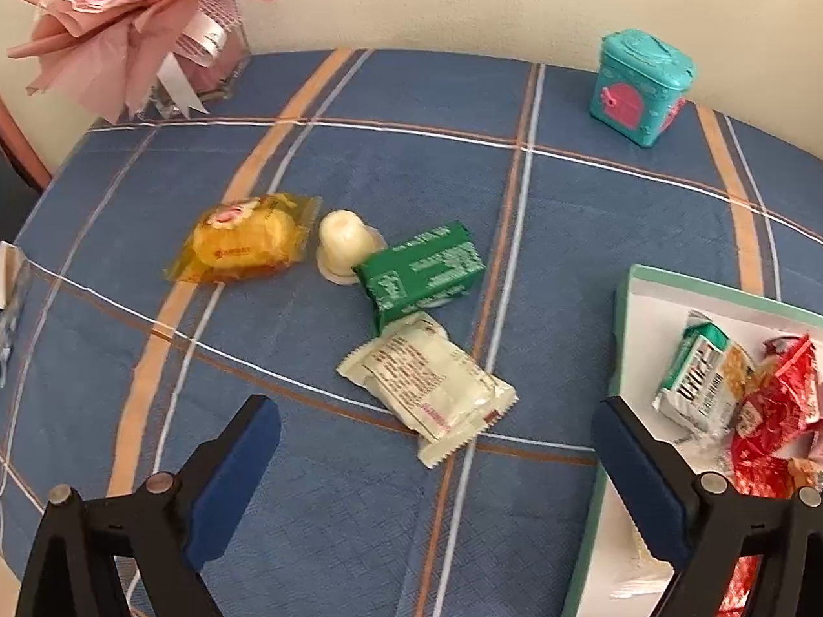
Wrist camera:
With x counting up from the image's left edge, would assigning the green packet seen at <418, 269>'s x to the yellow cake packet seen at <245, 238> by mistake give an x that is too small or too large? too large
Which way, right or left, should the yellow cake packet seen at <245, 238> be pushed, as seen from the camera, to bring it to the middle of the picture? right
